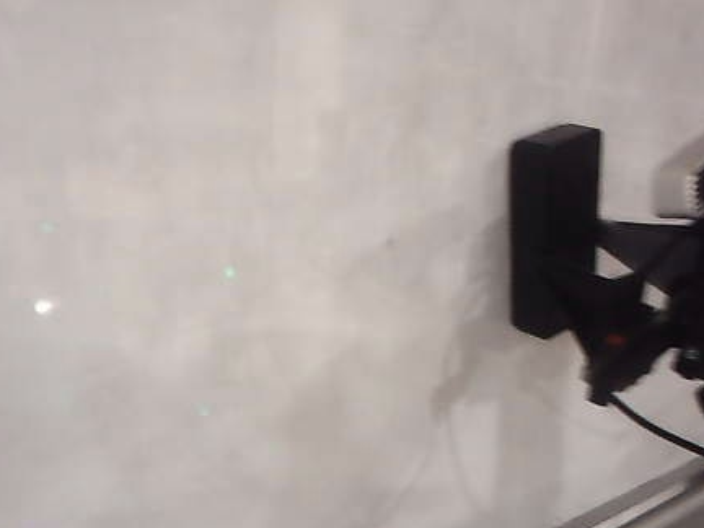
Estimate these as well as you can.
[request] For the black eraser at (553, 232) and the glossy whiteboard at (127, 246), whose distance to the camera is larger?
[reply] black eraser
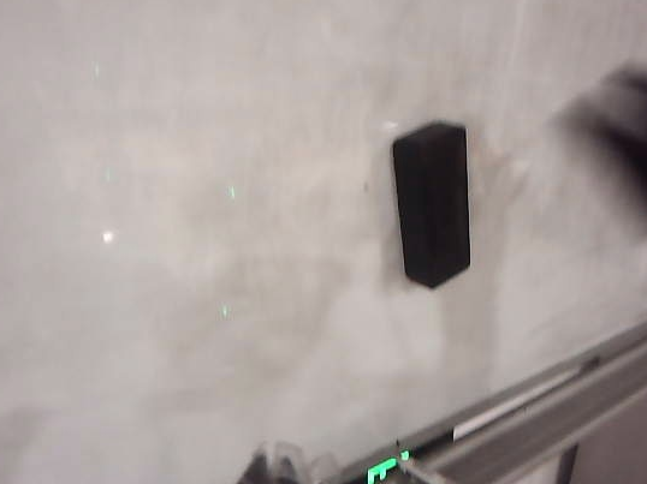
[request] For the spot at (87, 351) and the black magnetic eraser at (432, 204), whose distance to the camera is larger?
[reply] black magnetic eraser at (432, 204)
